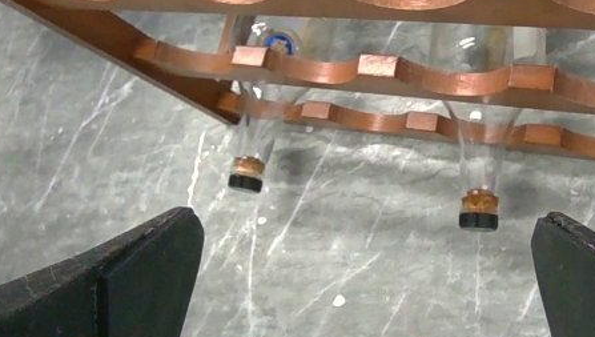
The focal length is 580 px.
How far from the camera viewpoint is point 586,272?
0.337 ft

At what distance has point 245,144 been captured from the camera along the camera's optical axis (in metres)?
0.50

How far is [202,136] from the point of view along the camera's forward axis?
1.967 feet

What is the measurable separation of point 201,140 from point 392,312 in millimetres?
259

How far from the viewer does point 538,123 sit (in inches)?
17.56

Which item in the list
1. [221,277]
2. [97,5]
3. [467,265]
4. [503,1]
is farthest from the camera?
[221,277]

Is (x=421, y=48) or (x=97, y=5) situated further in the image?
(x=421, y=48)

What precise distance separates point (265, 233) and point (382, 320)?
5.36 inches

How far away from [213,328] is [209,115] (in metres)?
0.20

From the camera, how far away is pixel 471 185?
423 mm

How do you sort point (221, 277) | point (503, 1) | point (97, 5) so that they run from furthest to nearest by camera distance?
point (221, 277) > point (97, 5) > point (503, 1)

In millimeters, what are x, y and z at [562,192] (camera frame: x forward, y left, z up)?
(429, -208, -19)

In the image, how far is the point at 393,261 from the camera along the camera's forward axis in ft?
1.57

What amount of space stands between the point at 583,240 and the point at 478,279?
35.4 cm

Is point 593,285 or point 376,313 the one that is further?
point 376,313

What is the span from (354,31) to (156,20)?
0.24 meters

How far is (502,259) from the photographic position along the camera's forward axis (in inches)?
17.26

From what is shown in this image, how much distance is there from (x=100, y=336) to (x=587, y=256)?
8.9cm

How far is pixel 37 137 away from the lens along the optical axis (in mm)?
703

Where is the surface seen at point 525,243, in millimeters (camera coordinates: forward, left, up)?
(433, -178, -59)

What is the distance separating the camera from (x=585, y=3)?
0.21 metres

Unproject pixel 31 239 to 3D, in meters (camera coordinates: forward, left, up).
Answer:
(0.669, 0.280, -0.075)

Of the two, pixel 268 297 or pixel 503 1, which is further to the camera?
pixel 268 297
